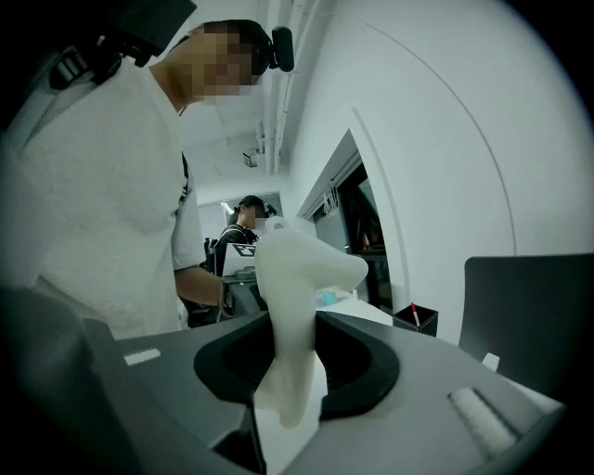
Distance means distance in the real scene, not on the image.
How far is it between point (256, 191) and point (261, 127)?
49.90 inches

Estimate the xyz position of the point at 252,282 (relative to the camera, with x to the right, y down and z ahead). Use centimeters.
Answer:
(-6.2, 6.2, 18.7)

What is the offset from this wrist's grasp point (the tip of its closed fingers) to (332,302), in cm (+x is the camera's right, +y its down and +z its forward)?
(20.2, 29.9, 60.4)

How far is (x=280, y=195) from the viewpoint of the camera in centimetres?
286.9

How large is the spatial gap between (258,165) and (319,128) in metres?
2.10

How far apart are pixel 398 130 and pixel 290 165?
96.93 inches

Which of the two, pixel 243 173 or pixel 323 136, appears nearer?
pixel 323 136

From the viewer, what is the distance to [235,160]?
281.0 centimetres

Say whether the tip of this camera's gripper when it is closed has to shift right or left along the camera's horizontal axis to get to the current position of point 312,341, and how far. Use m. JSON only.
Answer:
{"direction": "right", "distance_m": 0.019}

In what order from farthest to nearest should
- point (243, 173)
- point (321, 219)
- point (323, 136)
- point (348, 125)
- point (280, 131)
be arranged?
point (243, 173) → point (321, 219) → point (280, 131) → point (323, 136) → point (348, 125)

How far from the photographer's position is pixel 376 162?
608mm

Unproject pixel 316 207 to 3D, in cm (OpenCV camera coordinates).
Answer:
(30.8, -47.6, 210.4)

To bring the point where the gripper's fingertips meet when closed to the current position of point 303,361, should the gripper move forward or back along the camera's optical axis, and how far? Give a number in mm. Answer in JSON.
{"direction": "back", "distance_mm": 19}

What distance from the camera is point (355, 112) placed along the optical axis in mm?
632

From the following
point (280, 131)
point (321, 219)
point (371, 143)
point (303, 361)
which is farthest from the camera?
point (321, 219)

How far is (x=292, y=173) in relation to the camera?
8.488 feet

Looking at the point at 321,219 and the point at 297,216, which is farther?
the point at 297,216

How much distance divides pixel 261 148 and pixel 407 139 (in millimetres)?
2652

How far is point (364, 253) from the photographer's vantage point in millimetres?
1295

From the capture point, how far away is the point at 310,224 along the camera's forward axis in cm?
287.3

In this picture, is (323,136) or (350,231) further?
(350,231)

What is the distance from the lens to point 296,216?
2.86m

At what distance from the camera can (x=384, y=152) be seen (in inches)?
21.93

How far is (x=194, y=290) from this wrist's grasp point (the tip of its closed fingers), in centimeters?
31.2

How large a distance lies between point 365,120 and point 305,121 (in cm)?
112.9

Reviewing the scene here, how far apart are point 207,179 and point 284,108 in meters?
2.38

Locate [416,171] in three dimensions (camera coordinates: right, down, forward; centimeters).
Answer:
(48.0, -27.1, 42.9)
